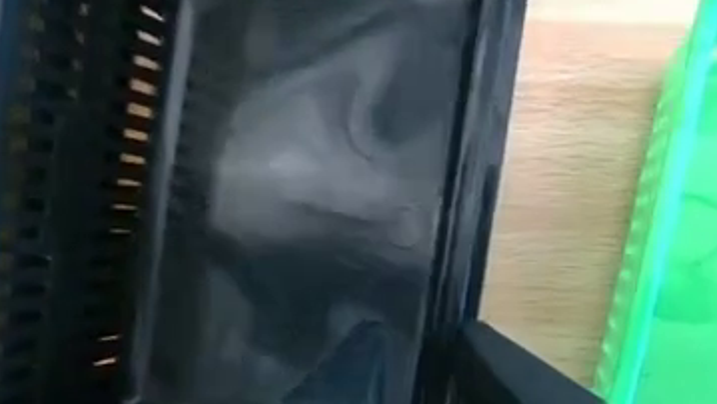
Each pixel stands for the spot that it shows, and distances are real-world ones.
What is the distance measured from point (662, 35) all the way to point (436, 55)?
90mm

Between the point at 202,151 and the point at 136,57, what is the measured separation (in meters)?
0.032

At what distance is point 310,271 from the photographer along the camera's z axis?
0.612 ft

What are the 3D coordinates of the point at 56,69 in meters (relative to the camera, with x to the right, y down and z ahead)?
(-0.070, -0.030, 0.149)

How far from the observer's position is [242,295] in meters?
0.189

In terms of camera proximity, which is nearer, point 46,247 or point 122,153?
point 46,247

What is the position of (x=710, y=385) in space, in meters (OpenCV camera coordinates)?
(0.113, 0.059, 0.201)

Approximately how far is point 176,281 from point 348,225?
5.5 cm

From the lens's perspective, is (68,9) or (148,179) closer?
(68,9)

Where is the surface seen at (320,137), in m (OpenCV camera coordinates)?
(-0.011, -0.019, 0.187)

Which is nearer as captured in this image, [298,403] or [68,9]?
[298,403]

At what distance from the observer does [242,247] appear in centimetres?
19.0

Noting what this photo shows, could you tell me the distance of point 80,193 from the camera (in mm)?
163

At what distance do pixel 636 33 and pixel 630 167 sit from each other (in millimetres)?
45

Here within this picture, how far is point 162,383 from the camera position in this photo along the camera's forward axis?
18.8 centimetres

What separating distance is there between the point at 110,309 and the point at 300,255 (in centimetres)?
5.5

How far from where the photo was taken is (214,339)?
189 millimetres

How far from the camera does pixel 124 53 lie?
173 millimetres

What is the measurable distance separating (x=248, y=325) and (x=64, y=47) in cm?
8.8

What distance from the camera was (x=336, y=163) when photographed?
0.612 feet

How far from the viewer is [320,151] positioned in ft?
0.614

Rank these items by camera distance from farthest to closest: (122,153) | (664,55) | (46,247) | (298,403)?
1. (664,55)
2. (122,153)
3. (46,247)
4. (298,403)

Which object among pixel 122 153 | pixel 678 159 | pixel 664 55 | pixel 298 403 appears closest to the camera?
pixel 298 403
